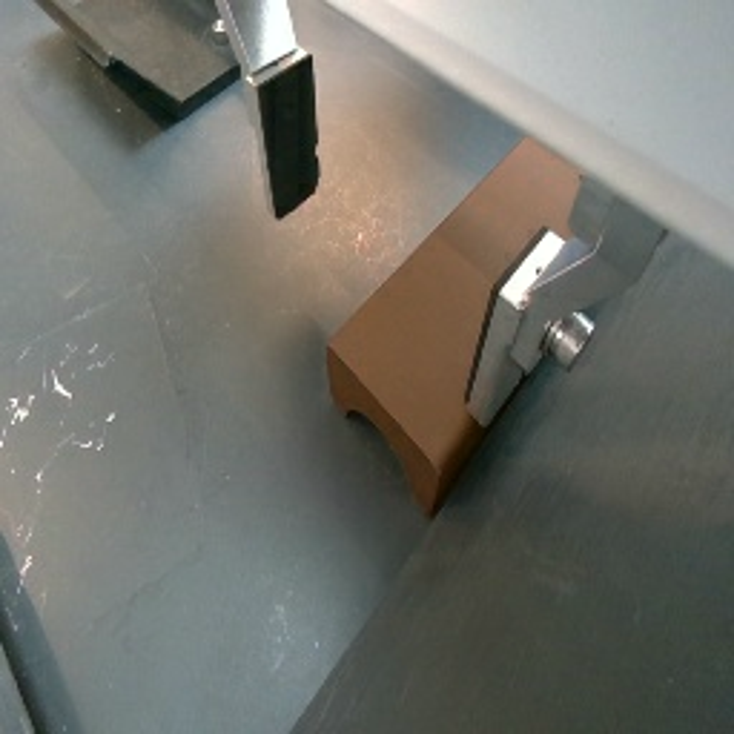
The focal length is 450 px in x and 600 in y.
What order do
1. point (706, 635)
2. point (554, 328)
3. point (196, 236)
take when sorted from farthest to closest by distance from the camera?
point (196, 236)
point (554, 328)
point (706, 635)

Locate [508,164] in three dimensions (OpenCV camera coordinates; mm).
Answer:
(60, -60, 177)

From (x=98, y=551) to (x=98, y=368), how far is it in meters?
0.057

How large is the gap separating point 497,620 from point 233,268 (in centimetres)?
14.8

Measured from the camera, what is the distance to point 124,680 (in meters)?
0.128

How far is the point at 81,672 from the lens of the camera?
13.0 cm

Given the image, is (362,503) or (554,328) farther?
(362,503)

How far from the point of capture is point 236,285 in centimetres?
19.0

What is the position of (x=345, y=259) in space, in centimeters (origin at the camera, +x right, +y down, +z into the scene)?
(-0.6, -3.5, 19.5)

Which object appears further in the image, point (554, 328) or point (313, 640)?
point (313, 640)

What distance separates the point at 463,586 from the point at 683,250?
118 millimetres

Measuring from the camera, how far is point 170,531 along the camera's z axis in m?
0.146

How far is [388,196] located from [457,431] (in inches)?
4.42

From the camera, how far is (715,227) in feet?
0.197

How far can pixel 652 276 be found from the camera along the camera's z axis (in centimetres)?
15.3

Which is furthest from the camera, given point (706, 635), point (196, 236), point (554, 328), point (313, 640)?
point (196, 236)

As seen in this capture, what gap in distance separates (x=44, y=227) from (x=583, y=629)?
9.56 inches

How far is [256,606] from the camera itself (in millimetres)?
136

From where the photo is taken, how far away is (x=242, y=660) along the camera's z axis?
13.0cm

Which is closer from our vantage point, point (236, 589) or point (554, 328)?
point (554, 328)

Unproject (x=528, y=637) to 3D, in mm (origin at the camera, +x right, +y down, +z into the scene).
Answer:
(35, 42, 91)

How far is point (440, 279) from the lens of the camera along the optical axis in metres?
0.150

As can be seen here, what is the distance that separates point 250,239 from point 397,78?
117 millimetres
